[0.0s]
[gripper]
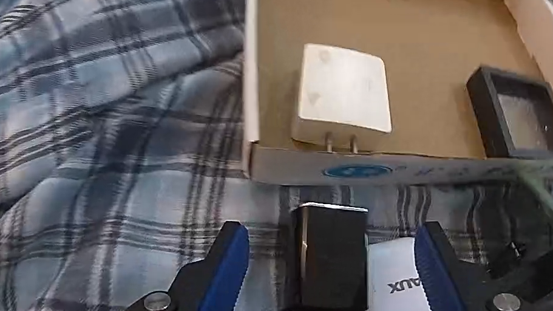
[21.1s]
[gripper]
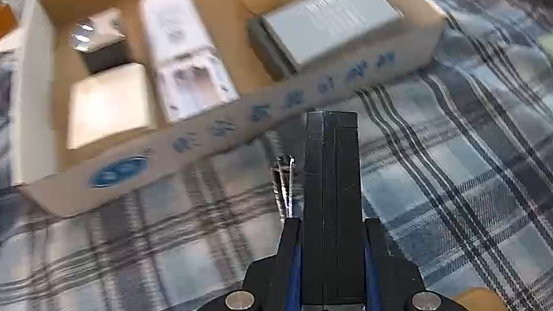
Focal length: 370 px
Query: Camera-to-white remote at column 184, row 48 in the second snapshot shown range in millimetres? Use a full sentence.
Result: From the lens, the white remote at column 184, row 48 in the second snapshot shown is about 205 mm away.
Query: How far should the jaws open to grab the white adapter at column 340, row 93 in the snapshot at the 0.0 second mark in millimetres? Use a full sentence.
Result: The white adapter at column 340, row 93 in the snapshot at the 0.0 second mark is roughly 47 mm across.
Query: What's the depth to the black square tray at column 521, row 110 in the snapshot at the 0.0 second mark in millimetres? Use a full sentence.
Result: The distance between the camera and the black square tray at column 521, row 110 in the snapshot at the 0.0 second mark comes out to 237 mm.
